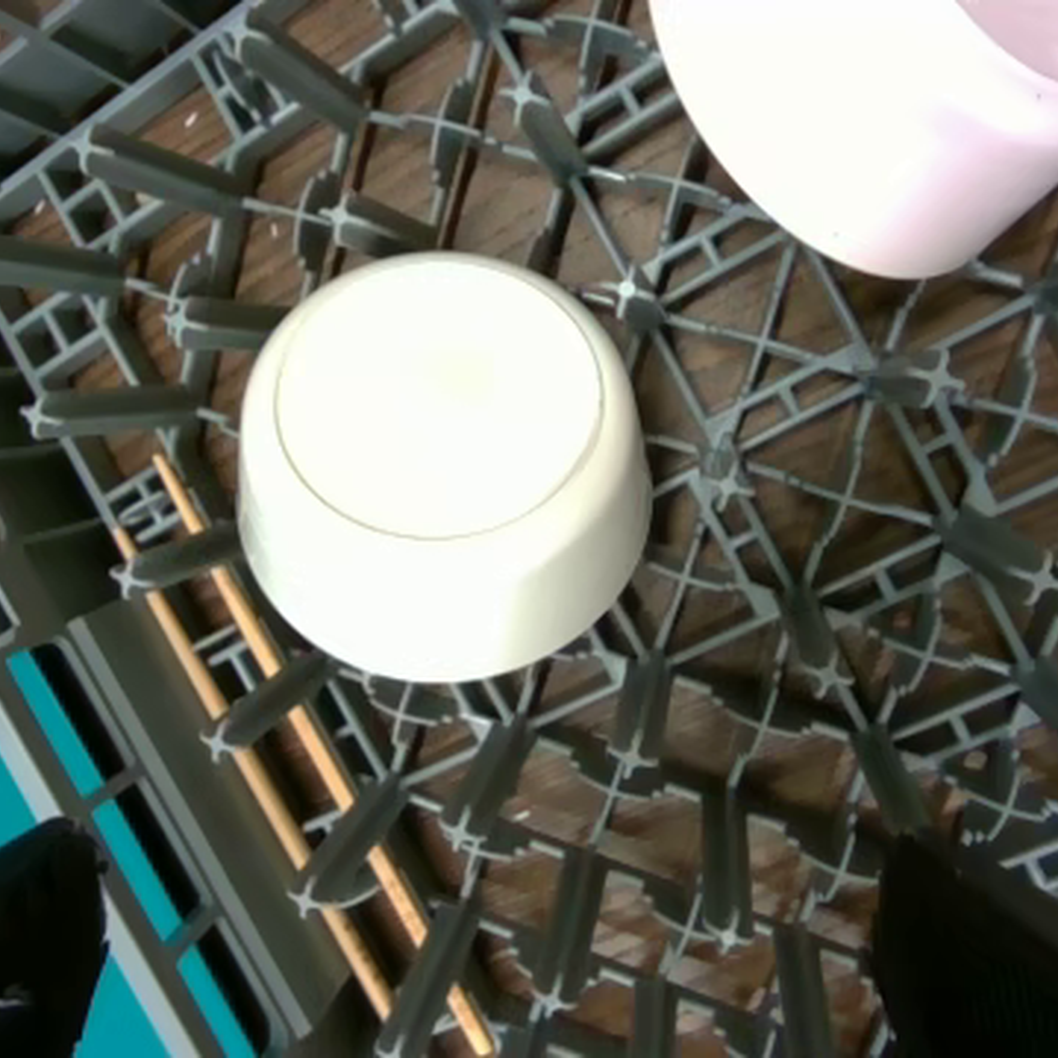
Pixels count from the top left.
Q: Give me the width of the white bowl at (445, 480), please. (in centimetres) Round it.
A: 10 cm
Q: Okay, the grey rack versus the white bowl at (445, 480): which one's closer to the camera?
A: the white bowl
